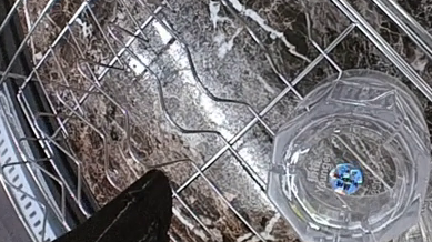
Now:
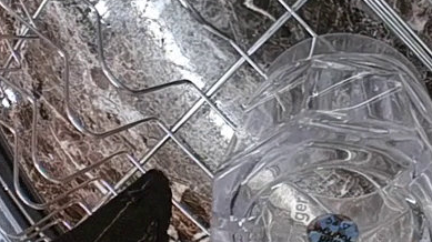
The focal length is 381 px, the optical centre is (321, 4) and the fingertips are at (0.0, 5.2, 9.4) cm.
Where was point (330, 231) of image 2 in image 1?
[344, 177]
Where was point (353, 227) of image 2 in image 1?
[359, 174]
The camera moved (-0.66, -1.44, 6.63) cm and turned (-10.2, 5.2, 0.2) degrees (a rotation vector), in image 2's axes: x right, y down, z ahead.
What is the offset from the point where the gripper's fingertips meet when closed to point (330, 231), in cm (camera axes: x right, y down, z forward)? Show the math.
Same point in image 1: (344, 177)
Lens distortion: significant, but it mostly cancels in the depth
Without the rotation = (344, 177) rotated by (10.2, -5.2, -0.2) degrees = (309, 100)
Shift in y = 100 − 231 = -131 px
Pixels from centre = 100 − 4 = 96 px
Depth = (focal length × move down − pixels from centre × move ahead) ÷ shift = (381 × (-1.44) − 96 × 6.63) ÷ (-131) = (-548.64 − 636.48) ÷ (-131) = -1185.12 ÷ (-131) = 9.0 cm
Right of the camera ≈ 0.2 cm
Down from the camera ≈ 6.1 cm
Offset = (right, down, depth) − fingertips = (0.2, 6.1, 9.0) − (0.0, 5.2, 9.4) = (0.2, 0.9, -0.4) cm
Is that point where the fingertips would close? yes
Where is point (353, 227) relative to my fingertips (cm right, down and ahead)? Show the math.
Same point in image 1: (359, 174)
Lens distortion: significant, but it mostly cancels in the depth
Without the rotation = (359, 174) rotated by (10.2, -5.2, -0.2) degrees = (323, 97)
Shift in y = 97 − 227 = -130 px
Pixels from centre = 97 − 4 = 93 px
Depth = (focal length × move down − pixels from centre × move ahead) ÷ shift = (381 × (-1.44) − 93 × 6.63) ÷ (-130) = (-548.64 − 616.59) ÷ (-130) = -1165.23 ÷ (-130) = 9.0 cm
Right of the camera ≈ 0.9 cm
Down from the camera ≈ 6.0 cm
Offset = (right, down, depth) − fingertips = (0.9, 6.0, 9.0) − (0.0, 5.2, 9.4) = (0.9, 0.8, -0.4) cm
Is that point where the fingertips would close? yes
